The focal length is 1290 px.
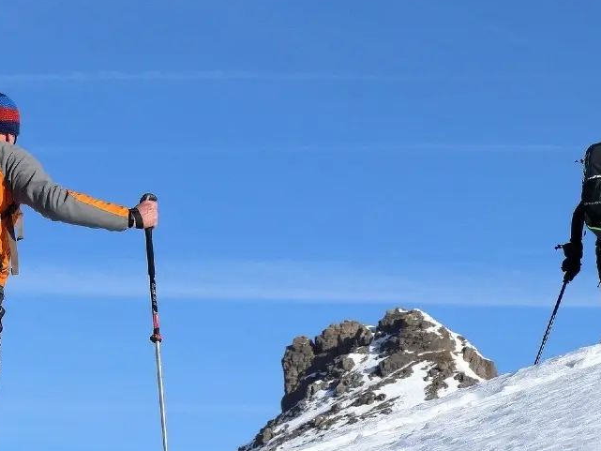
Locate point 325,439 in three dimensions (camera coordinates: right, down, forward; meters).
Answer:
(0.20, 1.67, 10.02)

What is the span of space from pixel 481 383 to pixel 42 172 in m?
4.67

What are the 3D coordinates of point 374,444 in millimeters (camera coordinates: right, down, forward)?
(502, 1487, 8694)

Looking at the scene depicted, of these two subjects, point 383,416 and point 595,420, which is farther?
point 383,416

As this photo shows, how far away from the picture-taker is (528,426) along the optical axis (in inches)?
296

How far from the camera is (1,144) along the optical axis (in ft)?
25.8

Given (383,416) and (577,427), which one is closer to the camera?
(577,427)

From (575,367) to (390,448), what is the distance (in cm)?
247

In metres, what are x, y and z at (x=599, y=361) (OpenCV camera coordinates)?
(2.35, 1.07, 10.18)

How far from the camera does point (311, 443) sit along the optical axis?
9767mm

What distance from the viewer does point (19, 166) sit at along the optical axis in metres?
7.83

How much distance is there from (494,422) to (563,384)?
120cm

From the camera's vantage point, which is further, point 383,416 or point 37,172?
point 383,416

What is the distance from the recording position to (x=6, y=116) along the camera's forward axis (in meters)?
8.65

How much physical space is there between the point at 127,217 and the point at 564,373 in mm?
3805

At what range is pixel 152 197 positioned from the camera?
27.7ft

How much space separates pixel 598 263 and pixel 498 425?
18.3 ft

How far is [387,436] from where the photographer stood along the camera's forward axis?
29.4 feet

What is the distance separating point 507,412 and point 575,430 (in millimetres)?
1807

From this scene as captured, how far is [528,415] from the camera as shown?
8.02 meters

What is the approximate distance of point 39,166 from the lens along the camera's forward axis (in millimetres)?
7951
